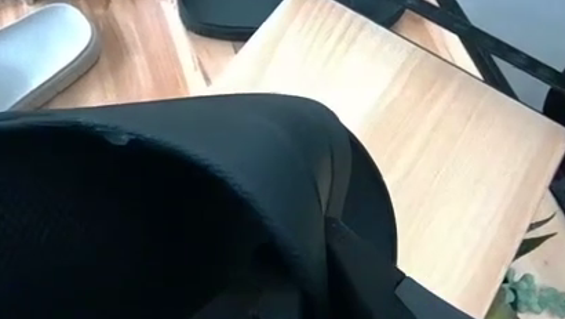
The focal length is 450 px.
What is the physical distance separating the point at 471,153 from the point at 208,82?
0.269 metres

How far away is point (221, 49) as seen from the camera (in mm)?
459

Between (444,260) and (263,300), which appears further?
(444,260)

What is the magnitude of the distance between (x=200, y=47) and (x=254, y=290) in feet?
1.387

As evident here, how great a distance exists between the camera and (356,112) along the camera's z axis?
272 mm

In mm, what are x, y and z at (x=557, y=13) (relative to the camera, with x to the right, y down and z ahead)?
(968, -514, 1577)

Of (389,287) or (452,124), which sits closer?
(389,287)

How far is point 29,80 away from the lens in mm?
414

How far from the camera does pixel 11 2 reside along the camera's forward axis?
47.7 cm

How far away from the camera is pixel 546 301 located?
37.1 cm

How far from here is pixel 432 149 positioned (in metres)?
0.264

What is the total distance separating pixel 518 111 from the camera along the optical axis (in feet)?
0.905

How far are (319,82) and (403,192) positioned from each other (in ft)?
0.278

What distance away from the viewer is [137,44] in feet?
1.504

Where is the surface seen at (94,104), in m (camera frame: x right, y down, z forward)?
(-0.184, -0.054, 0.432)

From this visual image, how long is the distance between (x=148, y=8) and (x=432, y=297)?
0.478m

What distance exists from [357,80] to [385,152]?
0.050 meters

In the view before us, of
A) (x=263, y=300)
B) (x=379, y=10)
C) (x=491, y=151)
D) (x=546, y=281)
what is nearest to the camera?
(x=263, y=300)

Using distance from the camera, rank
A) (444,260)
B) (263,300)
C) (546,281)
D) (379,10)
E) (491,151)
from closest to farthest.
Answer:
1. (263,300)
2. (444,260)
3. (491,151)
4. (546,281)
5. (379,10)

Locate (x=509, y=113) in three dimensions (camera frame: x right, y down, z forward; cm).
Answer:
(13.9, -2.8, 27.5)

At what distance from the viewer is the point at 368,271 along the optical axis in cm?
7.6

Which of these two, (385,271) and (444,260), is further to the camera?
(444,260)

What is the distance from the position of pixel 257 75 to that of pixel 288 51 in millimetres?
27
